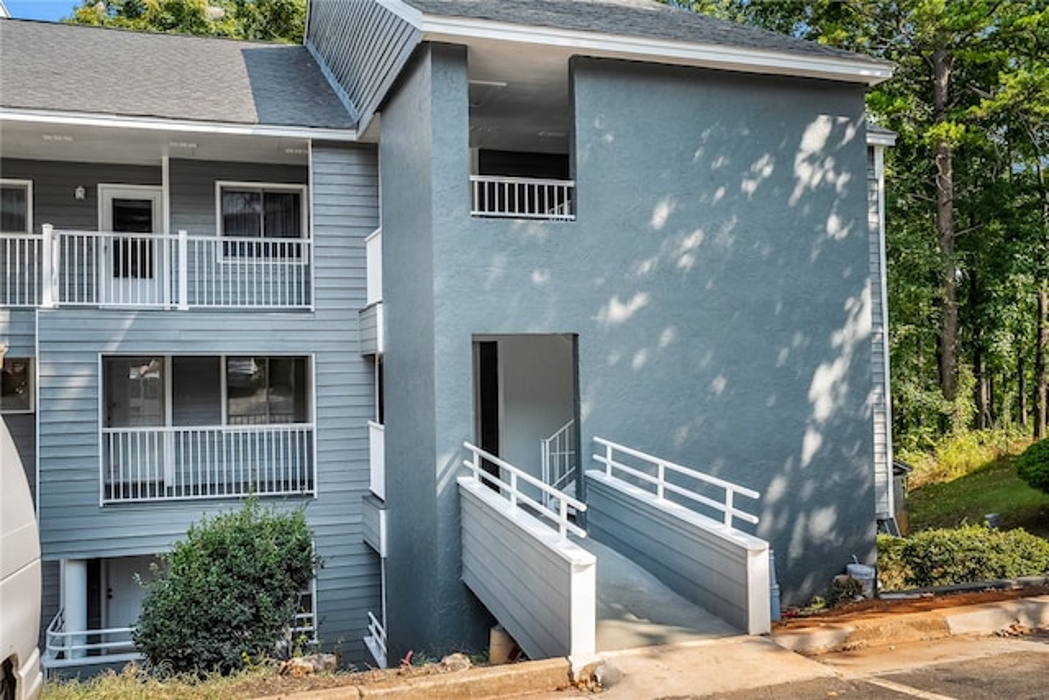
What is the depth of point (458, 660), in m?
6.070
